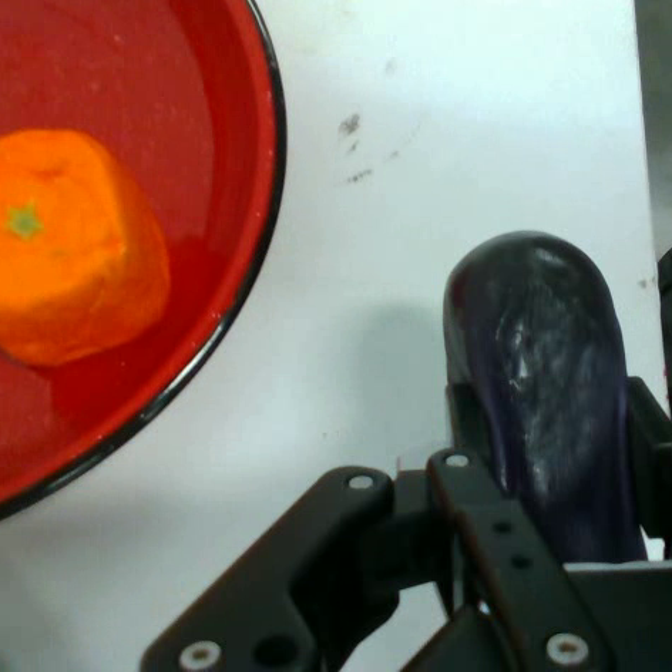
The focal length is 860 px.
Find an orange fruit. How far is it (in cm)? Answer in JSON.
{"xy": [51, 244], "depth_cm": 22.3}
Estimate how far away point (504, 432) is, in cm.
17.5
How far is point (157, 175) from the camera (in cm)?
28.2
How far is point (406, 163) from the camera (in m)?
0.297
